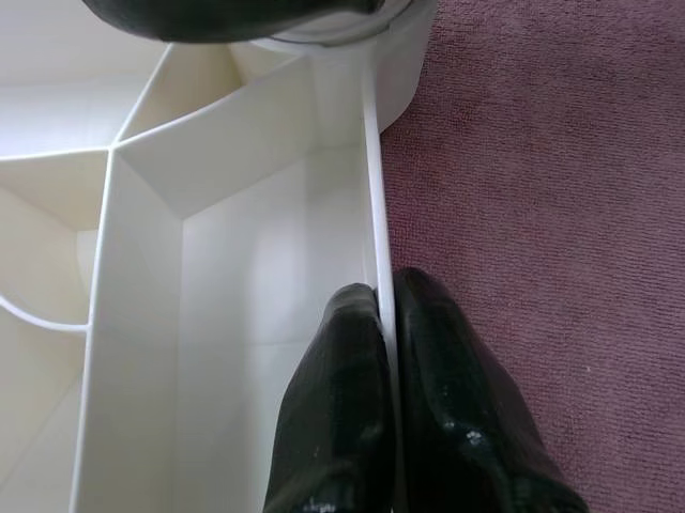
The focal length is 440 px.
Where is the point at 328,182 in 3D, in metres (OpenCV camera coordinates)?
(-0.007, -0.027, 0.158)

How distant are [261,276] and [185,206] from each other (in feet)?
0.120

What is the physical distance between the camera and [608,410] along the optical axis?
126mm

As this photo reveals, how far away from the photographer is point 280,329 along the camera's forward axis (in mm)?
144

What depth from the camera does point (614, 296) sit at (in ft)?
0.451

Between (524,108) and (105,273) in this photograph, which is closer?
(105,273)

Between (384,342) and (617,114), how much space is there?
0.476ft

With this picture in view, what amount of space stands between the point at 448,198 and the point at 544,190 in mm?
33

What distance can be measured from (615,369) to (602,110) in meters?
0.096

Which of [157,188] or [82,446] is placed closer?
[82,446]

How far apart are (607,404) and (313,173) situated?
0.120 meters

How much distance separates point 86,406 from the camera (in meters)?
0.096

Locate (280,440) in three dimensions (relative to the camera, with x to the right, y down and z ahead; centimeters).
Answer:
(-1.0, 2.8, 6.4)

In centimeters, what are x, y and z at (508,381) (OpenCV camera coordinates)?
(2.4, 1.9, 6.5)

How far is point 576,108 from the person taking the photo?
164 millimetres

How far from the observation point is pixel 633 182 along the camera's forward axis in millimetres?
152

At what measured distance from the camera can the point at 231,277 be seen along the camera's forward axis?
0.497 feet

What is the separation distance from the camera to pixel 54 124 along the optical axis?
0.198 m

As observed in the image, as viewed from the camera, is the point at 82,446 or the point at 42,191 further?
the point at 42,191

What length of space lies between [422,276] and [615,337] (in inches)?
3.43

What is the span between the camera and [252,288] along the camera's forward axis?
151 mm
